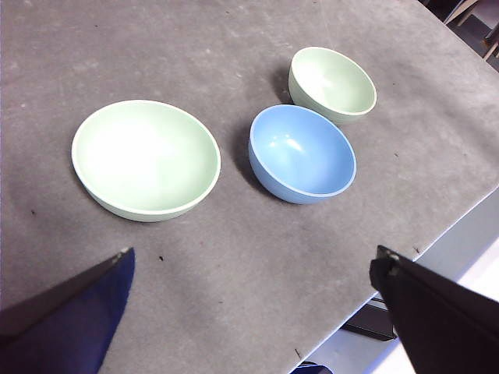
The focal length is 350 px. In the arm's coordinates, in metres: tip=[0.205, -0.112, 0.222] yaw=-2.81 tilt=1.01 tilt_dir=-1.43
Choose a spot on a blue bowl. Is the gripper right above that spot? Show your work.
Blue bowl: pixel (303, 153)
Spot straight below the gripper: (181, 365)
Error right in the image ≈ 0.132 m
Error up in the image ≈ 0.262 m
Image right, in the arm's axes = (cos(yaw), sin(yaw)) = (cos(-2.81), sin(-2.81)) = (-0.946, -0.326)
Image up, in the arm's axes = (-sin(yaw), cos(yaw)) = (0.326, -0.946)
Move = error right × image right + error up × image up = 0.132 × (-0.946, -0.326) + 0.262 × (0.326, -0.946) = (-0.039, -0.291) m
Target = tip + move = (0.205, -0.112) + (-0.039, -0.291) = (0.166, -0.403) m
Distance to move = √((-0.039)² + (-0.291)²) = 0.294 m
Lined up (within 0.02 m)? 0.294 ≥ 0.02, so no
